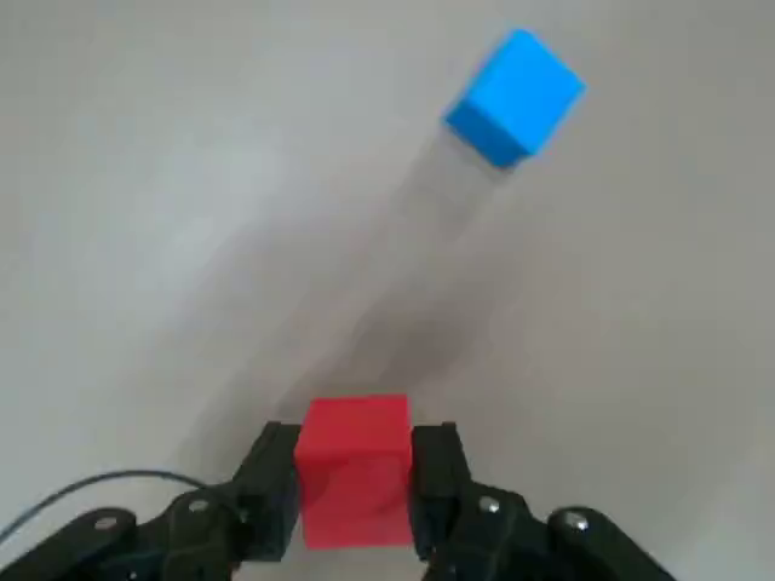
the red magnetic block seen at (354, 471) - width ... 29 mm
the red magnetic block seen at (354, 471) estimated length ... 44 mm
